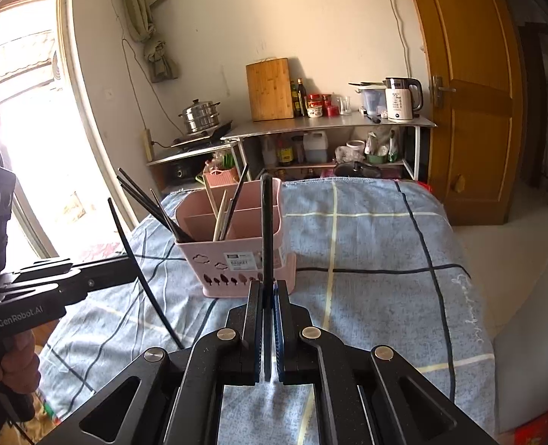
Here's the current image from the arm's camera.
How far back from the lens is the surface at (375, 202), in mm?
473 millimeters

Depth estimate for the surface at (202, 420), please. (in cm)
4.1 centimeters

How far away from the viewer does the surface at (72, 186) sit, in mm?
2853 millimeters

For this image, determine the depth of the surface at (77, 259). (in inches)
75.6 inches

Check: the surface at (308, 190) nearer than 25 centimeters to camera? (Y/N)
N

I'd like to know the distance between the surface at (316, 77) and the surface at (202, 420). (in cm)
169.2 centimeters

